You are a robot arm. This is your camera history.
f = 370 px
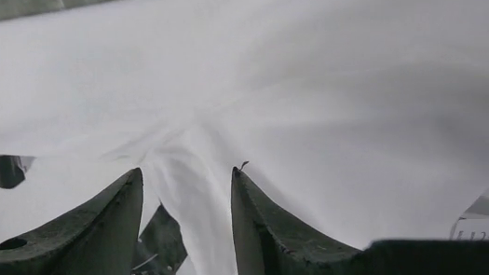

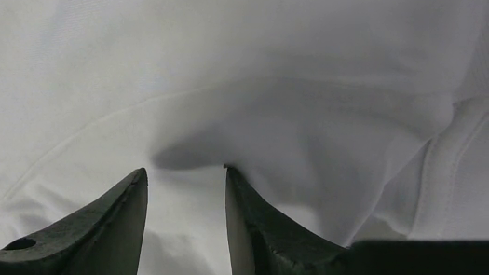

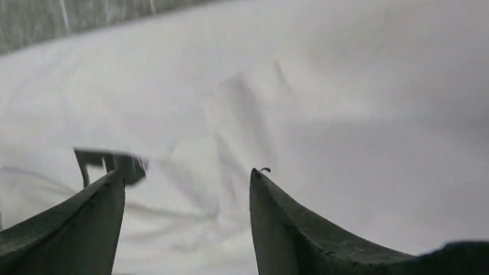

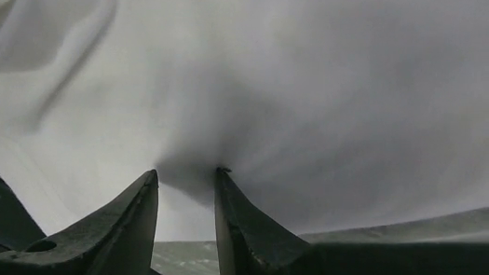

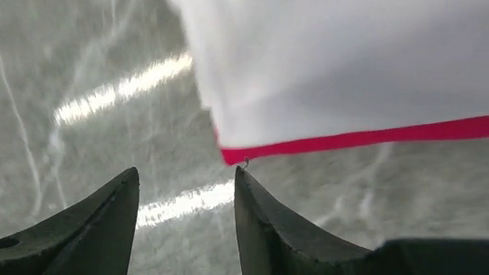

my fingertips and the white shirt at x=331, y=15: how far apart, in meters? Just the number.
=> 0.097
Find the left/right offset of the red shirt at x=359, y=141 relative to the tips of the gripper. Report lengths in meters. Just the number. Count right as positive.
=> 0.094
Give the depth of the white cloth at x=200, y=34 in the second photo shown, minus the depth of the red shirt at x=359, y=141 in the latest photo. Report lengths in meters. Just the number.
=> -0.080
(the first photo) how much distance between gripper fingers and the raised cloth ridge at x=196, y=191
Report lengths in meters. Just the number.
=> 0.094
